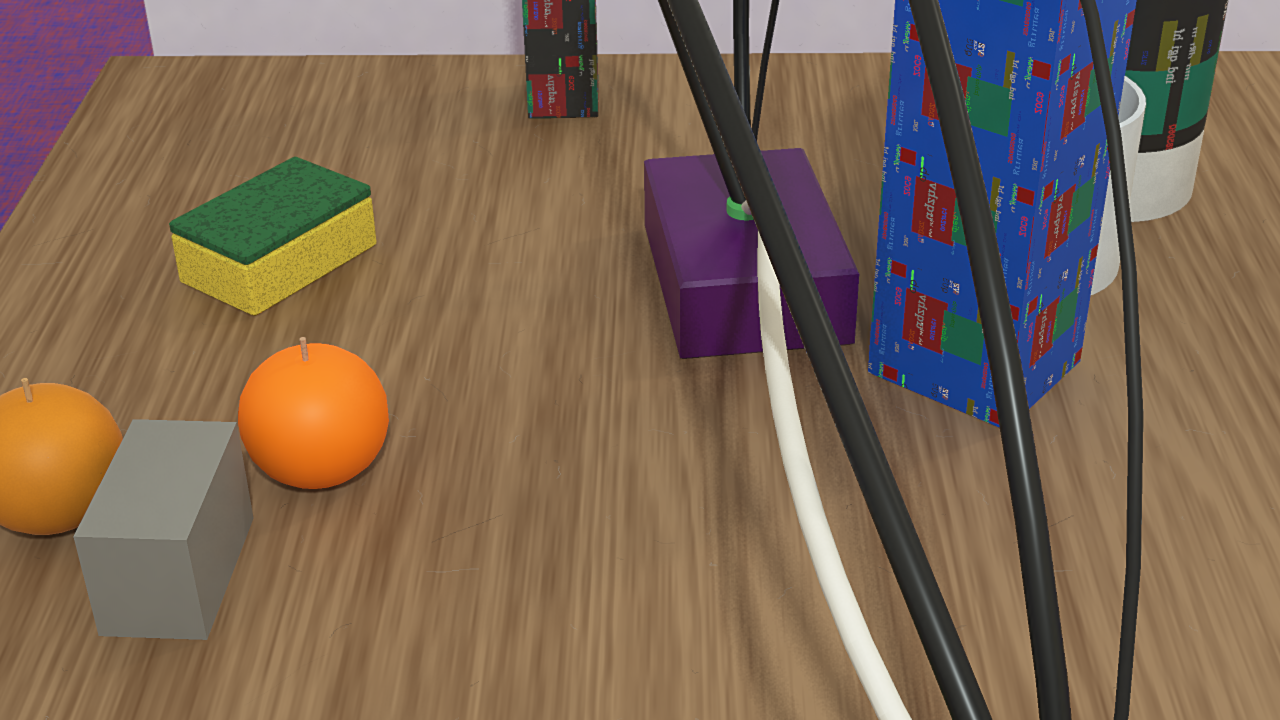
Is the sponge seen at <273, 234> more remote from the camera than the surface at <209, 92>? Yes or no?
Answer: No
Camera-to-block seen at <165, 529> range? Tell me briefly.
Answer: I'd estimate 0.639 m.
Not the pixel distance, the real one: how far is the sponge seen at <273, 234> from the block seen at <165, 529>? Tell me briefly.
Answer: Looks like 0.235 m.
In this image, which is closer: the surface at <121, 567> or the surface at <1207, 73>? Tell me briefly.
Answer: The surface at <121, 567> sits closer.
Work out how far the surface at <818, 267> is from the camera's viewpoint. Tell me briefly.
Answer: Maybe 0.796 m.
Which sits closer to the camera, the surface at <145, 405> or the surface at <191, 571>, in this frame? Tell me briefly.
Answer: Should be the surface at <191, 571>.
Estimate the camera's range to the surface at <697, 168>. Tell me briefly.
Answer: Around 0.875 m.
